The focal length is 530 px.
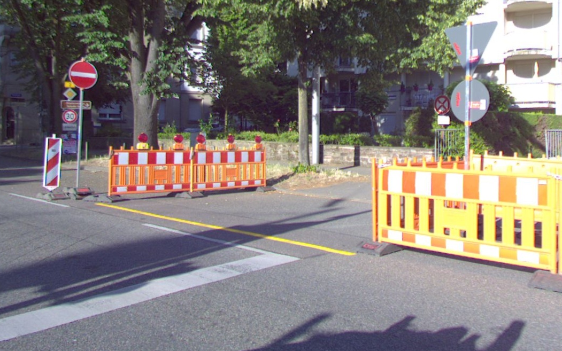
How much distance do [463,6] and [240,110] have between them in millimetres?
26682

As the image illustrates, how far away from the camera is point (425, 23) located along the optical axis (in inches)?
482

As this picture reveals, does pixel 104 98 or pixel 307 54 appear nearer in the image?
pixel 307 54

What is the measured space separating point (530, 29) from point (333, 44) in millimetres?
18479

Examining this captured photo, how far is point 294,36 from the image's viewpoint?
15469mm

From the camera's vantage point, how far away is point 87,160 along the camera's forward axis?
25.9 m

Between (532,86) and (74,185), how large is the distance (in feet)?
69.3

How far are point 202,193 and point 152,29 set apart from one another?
9.52m

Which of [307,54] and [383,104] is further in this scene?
[383,104]

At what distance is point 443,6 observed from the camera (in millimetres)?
11832

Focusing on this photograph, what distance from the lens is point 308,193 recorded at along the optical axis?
13.1m

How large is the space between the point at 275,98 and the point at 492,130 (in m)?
21.5

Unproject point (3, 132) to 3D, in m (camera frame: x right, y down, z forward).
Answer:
(-22.28, -3.51, 45.70)

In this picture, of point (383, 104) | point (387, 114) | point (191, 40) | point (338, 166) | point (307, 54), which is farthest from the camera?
point (387, 114)

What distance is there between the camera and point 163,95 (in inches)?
824

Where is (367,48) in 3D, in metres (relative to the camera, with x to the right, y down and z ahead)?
(2.47, -3.50, 14.84)

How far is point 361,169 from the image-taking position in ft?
56.1

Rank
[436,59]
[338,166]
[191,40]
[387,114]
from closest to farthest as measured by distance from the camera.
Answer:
[436,59] < [338,166] < [191,40] < [387,114]

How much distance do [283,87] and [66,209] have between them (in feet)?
93.8

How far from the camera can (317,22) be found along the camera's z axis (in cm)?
1324

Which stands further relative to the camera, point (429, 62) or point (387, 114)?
point (387, 114)

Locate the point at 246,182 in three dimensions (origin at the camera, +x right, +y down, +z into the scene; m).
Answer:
(-0.90, 0.17, 14.80)

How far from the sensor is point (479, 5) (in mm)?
11448
